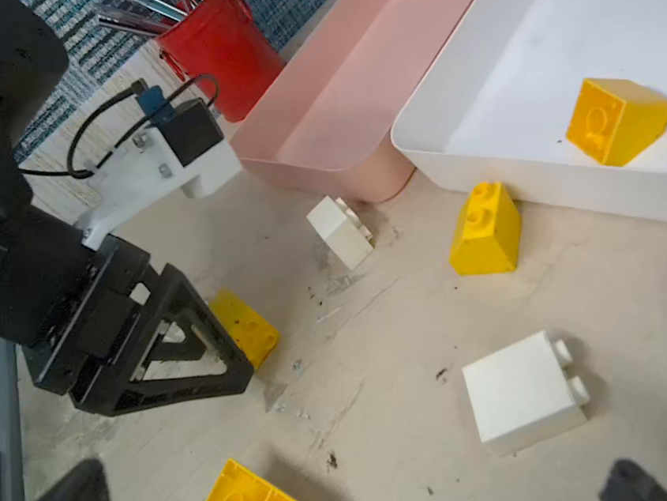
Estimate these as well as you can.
From the viewpoint of this photo, the point at (24, 26) is 8.3 in away.
The estimated depth of the point at (204, 383) from the camera is 11.3 in.
Measured from the camera, the point at (105, 355) is 9.8 in away.
From the point at (86, 264) to the point at (553, 363) it is 8.2 in.
The point at (86, 264) and the point at (553, 363) differ in depth, and the closer of them is the point at (553, 363).
The estimated depth of the point at (305, 53) from the camera is 19.0 in.
The point at (58, 243) sits 9.9 in from the camera.
The vector from the point at (24, 26) to the point at (58, 243) has a length of 3.5 in.
